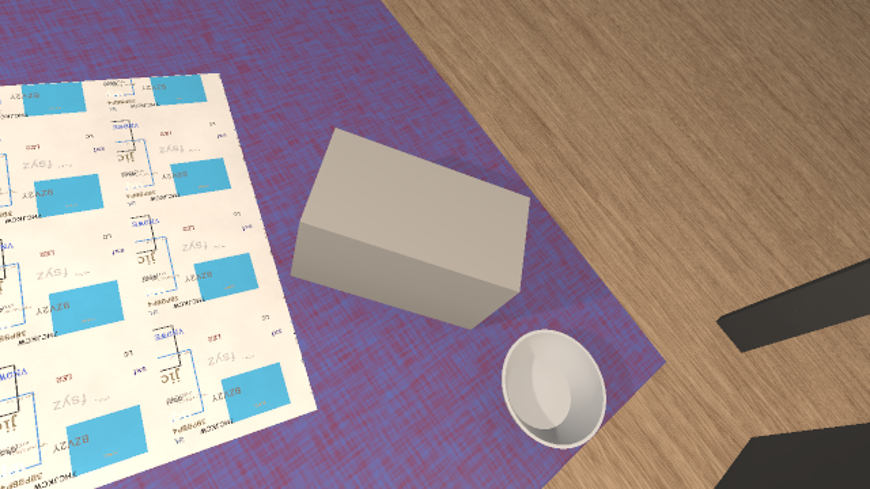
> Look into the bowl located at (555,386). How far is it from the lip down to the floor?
24 mm.
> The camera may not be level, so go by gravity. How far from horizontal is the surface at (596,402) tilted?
64 degrees.
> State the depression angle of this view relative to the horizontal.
58 degrees.
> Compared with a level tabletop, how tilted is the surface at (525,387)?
0 degrees.
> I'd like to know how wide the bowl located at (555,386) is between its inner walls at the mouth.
81 mm.
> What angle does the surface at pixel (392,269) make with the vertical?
0 degrees.
